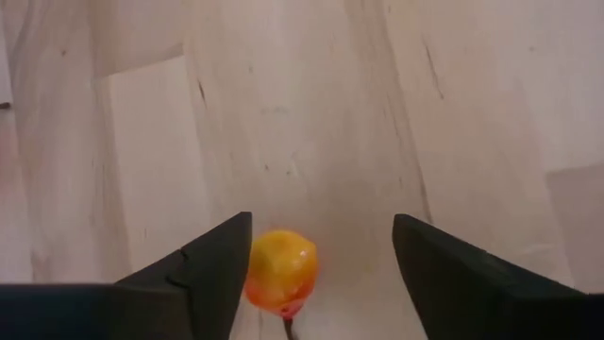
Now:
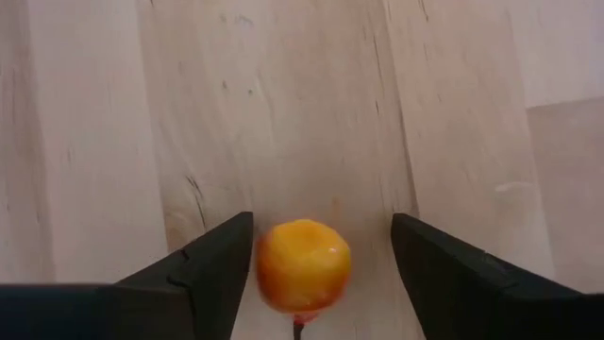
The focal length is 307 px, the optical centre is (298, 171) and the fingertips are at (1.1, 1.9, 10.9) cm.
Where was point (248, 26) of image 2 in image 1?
[285, 117]
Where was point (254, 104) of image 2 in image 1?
[291, 182]
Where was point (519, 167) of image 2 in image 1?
[542, 231]
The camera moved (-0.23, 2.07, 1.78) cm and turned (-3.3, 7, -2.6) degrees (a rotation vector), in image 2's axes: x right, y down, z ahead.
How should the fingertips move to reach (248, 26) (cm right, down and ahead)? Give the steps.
In image 1: (285, 117)
Lens distortion: small
Without the rotation = (285, 117) rotated by (3.3, -7, 2.6) degrees = (250, 96)
Parallax in y = 96 - 26 = 70 px
Pixels from centre = 96 - 171 = -75 px
Depth = (focal length × move down - pixels from centre × move ahead) / parallax = (307 × 2.07 - (-75) × 1.78) / 70 = (635.49 - (-133.5)) / 70 = 768.99 / 70 = 11.0 cm
Right of the camera = (x - centre x) × depth / focal length = (248 - 298) × 11.0 / 307 = -1.8 cm
Down from the camera = (y - centre y) × depth / focal length = (26 - 171) × 11.0 / 307 = -5.2 cm
From the fingertips = (right, down, depth) - fingertips = (-1.8, -5.2, 11.0) - (1.1, 1.9, 10.9) = (-2.9, -7.1, 0.1) cm
Is that point where the fingertips would close? no
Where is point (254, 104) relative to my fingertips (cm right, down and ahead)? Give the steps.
In image 1: (291, 182)
Lens distortion: small
Without the rotation = (291, 182) rotated by (3.3, -7, 2.6) degrees = (253, 163)
Parallax in y = 163 - 104 = 59 px
Pixels from centre = 163 - 171 = -8 px
Depth = (focal length × move down - pixels from centre × move ahead) / parallax = (307 × 2.07 - (-8) × 1.78) / 59 = (635.49 - (-14.24)) / 59 = 649.73 / 59 = 11.0 cm
Right of the camera = (x - centre x) × depth / focal length = (254 - 298) × 11.0 / 307 = -1.6 cm
Down from the camera = (y - centre y) × depth / focal length = (104 - 171) × 11.0 / 307 = -2.4 cm
From the fingertips = (right, down, depth) - fingertips = (-1.6, -2.4, 11.0) - (1.1, 1.9, 10.9) = (-2.7, -4.3, 0.1) cm
Is that point where the fingertips would close? no
